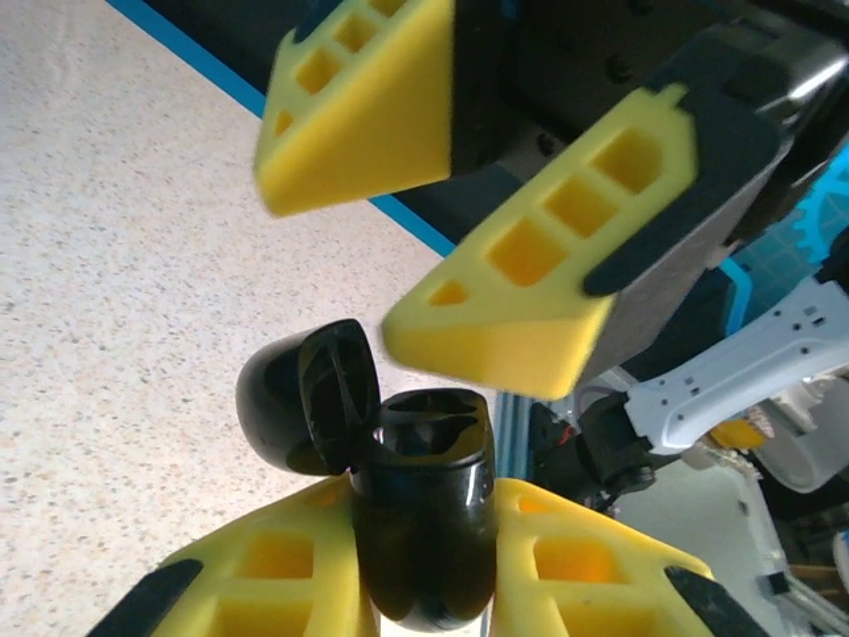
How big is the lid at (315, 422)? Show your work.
True size ≈ 2.0 cm
Opposite edges: (290, 337), (331, 473)
Size in pixels = √((331 − 290)² + (473 − 337)²) = 142 px
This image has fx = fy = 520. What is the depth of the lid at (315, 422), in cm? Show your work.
Depth = focal length × true size / size in pixels = 520 × 2.0 / 142 = 7.3 cm
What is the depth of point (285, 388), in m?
0.067
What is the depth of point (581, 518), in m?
0.072
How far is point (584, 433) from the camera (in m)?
0.522
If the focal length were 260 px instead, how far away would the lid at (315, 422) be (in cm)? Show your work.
Depth = focal length × true size / size in pixels = 260 × 2.0 / 142 = 3.7 cm
